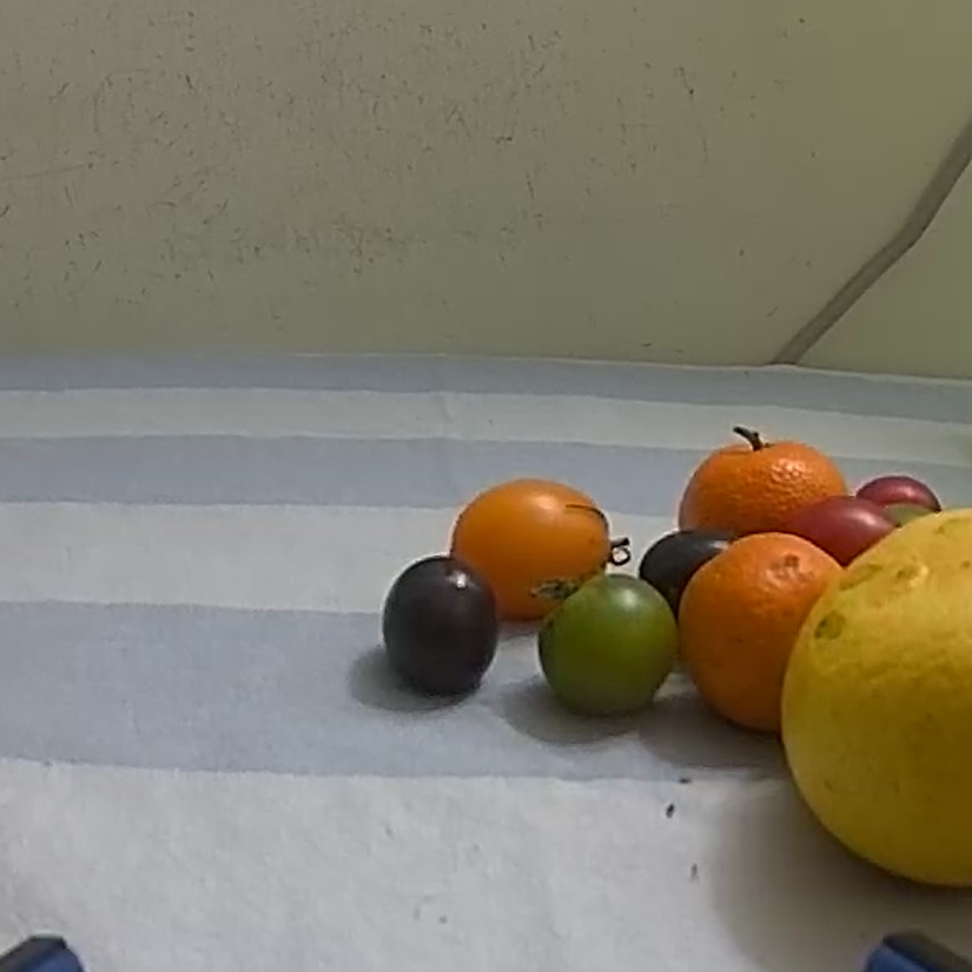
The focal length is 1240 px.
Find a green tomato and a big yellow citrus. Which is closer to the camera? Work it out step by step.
Green tomato: pixel (610, 642), depth ≈ 24.0 cm
Big yellow citrus: pixel (969, 695), depth ≈ 17.6 cm
Depths: 17.6 < 24.0
Answer: big yellow citrus
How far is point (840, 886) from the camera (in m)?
0.204
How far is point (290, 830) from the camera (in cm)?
21.1
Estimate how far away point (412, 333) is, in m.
0.504
